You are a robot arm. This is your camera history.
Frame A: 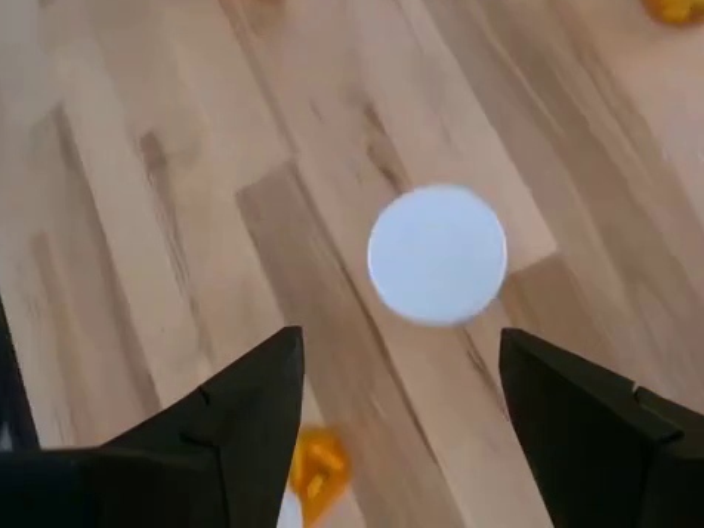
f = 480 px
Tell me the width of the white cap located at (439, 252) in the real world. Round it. 2 inches
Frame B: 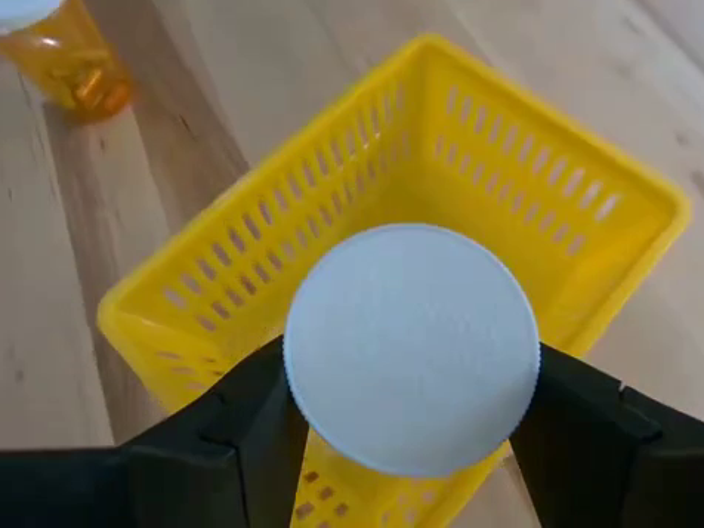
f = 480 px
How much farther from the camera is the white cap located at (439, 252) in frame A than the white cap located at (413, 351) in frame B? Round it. 3 inches
